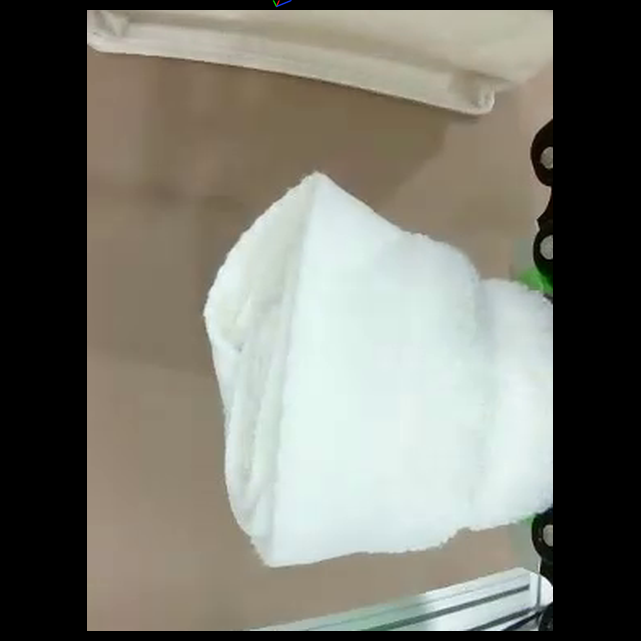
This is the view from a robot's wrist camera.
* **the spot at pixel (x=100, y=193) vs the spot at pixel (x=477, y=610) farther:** the spot at pixel (x=477, y=610)
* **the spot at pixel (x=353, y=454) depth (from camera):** 96 mm
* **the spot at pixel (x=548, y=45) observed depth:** 307 mm
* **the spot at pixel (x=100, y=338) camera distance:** 272 mm
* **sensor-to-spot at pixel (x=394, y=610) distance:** 465 mm
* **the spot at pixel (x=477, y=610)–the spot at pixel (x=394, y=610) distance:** 96 mm
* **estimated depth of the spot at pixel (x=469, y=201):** 375 mm
